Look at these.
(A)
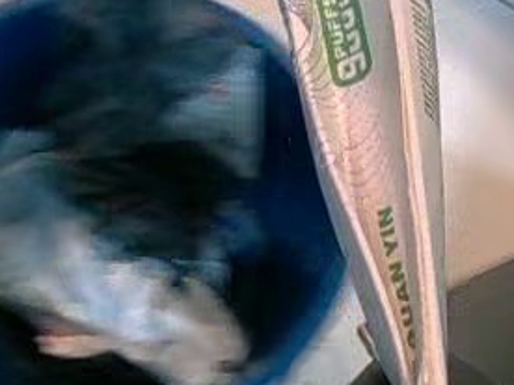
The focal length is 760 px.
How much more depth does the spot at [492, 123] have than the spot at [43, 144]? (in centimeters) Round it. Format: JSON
{"result_cm": 28}
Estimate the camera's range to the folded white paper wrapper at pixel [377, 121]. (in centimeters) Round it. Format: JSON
{"result_cm": 10}
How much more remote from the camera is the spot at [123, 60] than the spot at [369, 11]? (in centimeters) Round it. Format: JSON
{"result_cm": 38}
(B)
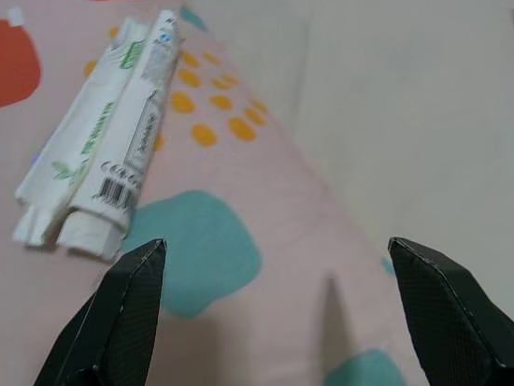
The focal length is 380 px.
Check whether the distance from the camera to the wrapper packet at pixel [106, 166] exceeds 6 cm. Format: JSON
{"result": true}
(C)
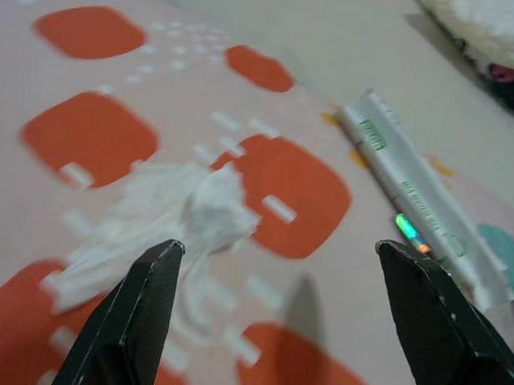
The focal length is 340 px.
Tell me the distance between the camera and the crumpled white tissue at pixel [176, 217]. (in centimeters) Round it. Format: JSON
{"result_cm": 15}
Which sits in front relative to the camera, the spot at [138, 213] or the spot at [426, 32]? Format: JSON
{"result": "spot at [138, 213]"}
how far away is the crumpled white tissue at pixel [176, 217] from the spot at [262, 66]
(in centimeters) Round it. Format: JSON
{"result_cm": 15}
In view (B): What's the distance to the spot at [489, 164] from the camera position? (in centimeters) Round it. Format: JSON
{"result_cm": 36}
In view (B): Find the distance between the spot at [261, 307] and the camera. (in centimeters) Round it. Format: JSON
{"result_cm": 13}
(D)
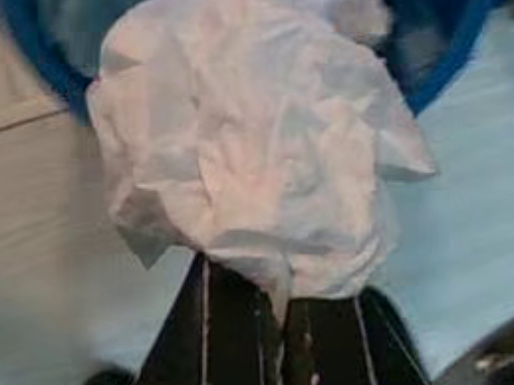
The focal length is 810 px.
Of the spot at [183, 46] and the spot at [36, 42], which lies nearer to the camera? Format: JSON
{"result": "spot at [183, 46]"}
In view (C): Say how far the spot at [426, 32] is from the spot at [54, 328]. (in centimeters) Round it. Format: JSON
{"result_cm": 72}
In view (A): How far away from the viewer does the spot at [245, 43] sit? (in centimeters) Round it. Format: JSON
{"result_cm": 50}
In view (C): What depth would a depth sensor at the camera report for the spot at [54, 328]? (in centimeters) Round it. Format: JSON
{"result_cm": 12}
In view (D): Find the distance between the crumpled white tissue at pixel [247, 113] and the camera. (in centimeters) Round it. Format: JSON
{"result_cm": 10}
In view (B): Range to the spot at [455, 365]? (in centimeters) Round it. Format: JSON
{"result_cm": 8}
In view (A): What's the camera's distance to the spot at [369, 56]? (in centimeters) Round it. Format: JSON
{"result_cm": 11}
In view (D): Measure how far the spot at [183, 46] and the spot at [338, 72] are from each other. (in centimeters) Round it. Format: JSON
{"result_cm": 2}
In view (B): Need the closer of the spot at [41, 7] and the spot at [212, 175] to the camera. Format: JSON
{"result": "spot at [212, 175]"}
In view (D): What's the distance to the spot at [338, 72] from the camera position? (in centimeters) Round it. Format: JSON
{"result_cm": 10}
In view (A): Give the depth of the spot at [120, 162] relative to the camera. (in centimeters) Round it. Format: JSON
{"result_cm": 55}
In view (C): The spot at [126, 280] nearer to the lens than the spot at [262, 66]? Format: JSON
{"result": true}
